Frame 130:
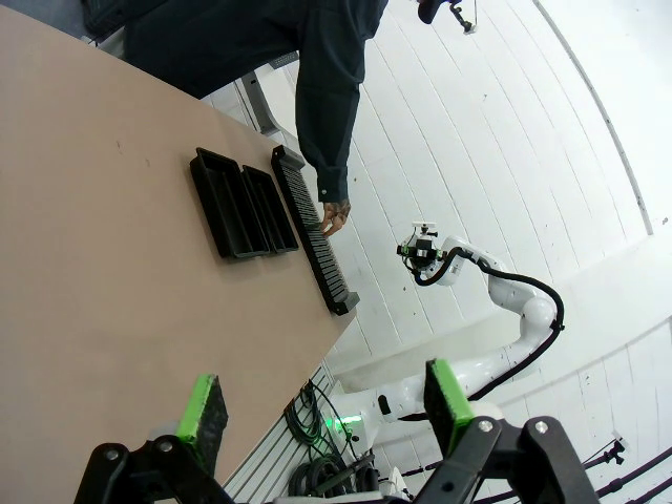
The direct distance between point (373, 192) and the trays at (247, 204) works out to 1.54 m.
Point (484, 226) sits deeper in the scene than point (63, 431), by 1.80 m.
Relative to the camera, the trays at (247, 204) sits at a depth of 0.68 m.
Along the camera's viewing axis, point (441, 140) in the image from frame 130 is 2.05 m out.
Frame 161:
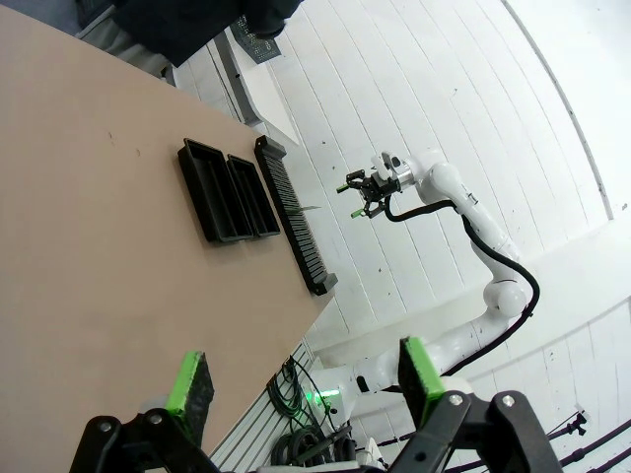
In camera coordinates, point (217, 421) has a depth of 0.41 m.
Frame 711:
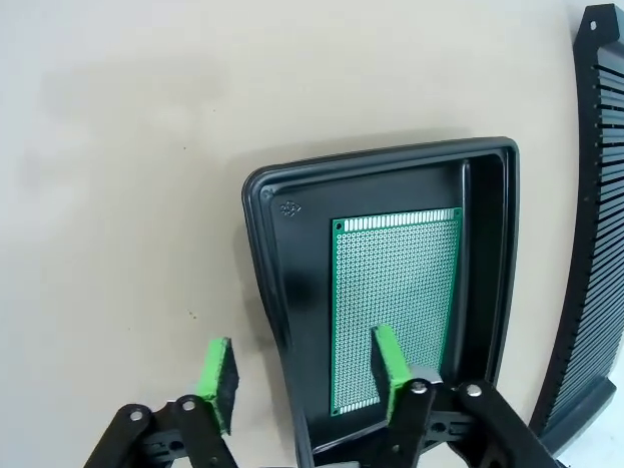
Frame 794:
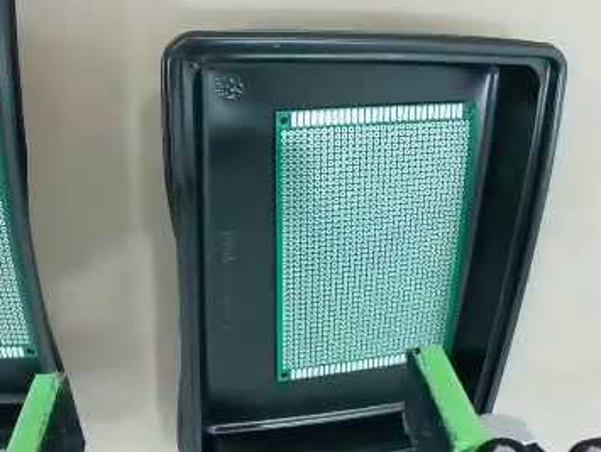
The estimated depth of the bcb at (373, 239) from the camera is 0.24 m.
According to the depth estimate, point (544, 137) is 0.22 m from the camera.
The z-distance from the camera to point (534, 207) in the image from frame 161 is 1.89 m.
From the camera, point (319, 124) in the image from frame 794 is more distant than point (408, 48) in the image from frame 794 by 0.03 m.
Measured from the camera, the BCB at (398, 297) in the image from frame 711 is 0.19 m away.
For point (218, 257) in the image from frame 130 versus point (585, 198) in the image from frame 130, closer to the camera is point (218, 257) in the image from frame 130.
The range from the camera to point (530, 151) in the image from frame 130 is 1.92 m.
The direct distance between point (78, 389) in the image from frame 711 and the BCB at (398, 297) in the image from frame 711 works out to 0.17 m.
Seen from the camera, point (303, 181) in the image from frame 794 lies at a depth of 0.23 m.
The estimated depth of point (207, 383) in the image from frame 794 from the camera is 0.25 m.
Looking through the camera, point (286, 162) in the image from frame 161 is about 2.24 m away.
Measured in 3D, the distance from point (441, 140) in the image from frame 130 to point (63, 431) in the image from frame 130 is 2.16 m.
